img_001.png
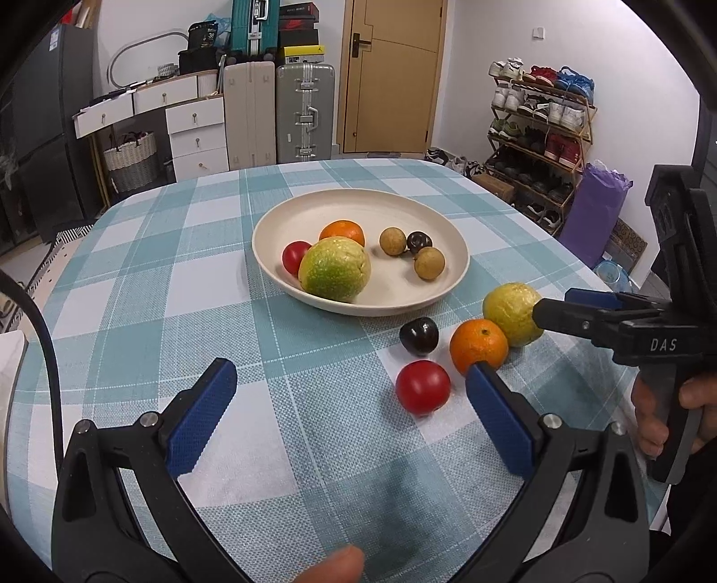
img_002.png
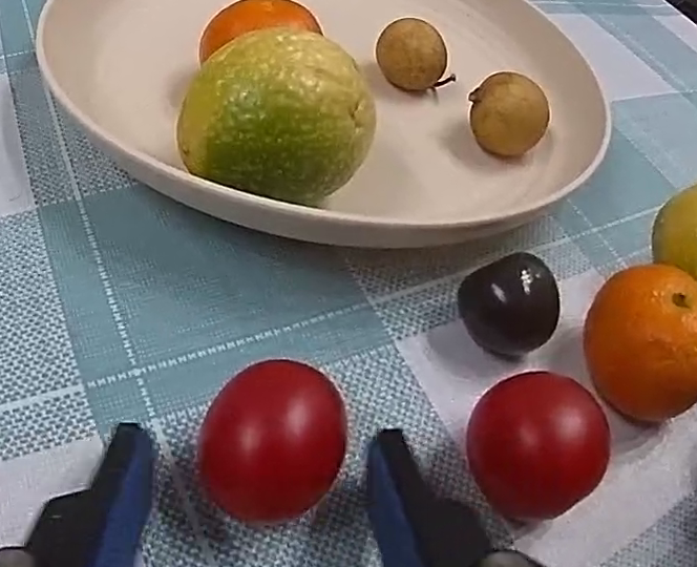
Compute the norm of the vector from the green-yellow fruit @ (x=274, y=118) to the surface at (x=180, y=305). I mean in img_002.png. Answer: 6.0 cm.
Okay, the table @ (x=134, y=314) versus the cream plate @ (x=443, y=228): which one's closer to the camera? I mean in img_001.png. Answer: The table.
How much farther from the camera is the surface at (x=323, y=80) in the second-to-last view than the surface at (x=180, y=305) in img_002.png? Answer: 118.3 cm.
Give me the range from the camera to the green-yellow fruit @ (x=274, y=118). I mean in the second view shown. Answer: 17.0 cm.
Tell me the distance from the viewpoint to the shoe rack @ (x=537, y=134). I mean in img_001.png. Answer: 137.7 cm.
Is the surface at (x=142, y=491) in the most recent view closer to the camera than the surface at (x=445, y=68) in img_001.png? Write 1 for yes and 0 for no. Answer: 1
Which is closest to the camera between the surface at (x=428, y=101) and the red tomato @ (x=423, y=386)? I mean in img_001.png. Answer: The red tomato @ (x=423, y=386).
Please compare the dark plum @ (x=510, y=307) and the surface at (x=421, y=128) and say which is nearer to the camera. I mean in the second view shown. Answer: The dark plum @ (x=510, y=307).
